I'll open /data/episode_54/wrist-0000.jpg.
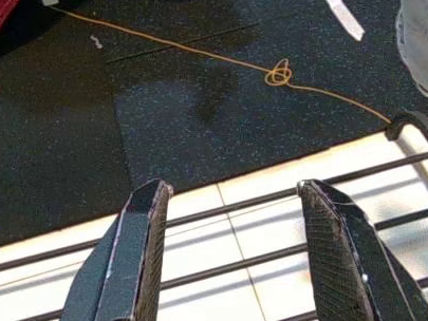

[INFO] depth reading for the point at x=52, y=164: 100.8 cm
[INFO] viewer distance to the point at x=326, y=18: 121.1 cm
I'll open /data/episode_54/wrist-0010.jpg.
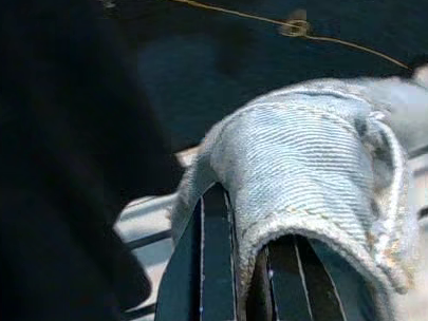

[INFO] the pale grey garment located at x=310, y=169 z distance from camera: 8.6 cm
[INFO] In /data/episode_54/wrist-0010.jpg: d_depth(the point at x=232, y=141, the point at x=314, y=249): 2.7 cm
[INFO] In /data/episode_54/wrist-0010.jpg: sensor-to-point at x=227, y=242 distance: 7.8 cm
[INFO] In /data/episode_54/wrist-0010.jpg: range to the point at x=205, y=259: 7.5 cm
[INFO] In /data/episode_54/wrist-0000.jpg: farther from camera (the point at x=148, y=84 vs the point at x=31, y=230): The point at x=148, y=84
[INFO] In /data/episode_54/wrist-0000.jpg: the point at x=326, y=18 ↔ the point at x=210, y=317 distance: 86.5 cm
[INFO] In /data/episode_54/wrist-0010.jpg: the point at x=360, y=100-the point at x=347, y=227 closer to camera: The point at x=347, y=227
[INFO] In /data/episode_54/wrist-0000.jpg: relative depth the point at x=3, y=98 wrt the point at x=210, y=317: 32.2 cm
